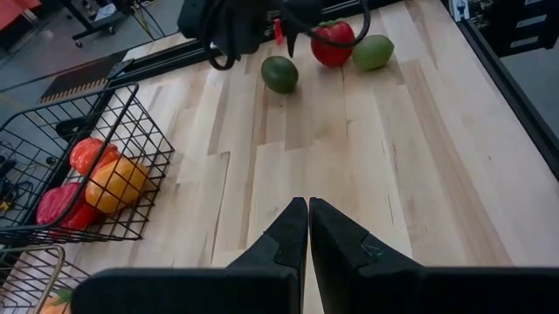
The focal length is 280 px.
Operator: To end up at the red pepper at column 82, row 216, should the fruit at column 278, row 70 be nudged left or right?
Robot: left
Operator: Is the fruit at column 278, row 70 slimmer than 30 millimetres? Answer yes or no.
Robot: no
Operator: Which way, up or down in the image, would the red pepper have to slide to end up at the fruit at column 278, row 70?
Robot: up
